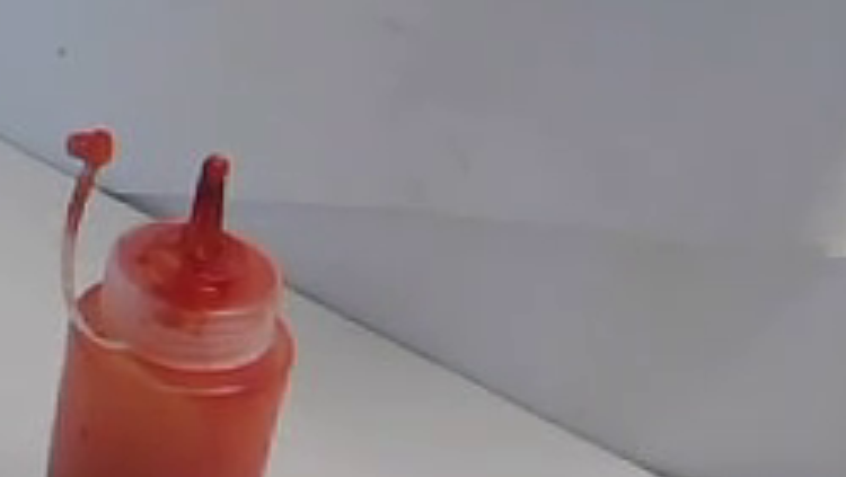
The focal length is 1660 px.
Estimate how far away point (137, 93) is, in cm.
82.9
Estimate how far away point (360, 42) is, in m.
0.745
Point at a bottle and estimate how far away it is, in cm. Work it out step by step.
Location: (177, 367)
Edges: (55, 428), (267, 448)
Span in pixels = √((267 - 55)² + (448 - 428)²) = 213 px
True span ≈ 6.5 cm
Distance from the camera = focal length · true span / span in pixels = 1660 · 6.5 / 213 = 50.7 cm
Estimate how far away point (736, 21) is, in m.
0.605
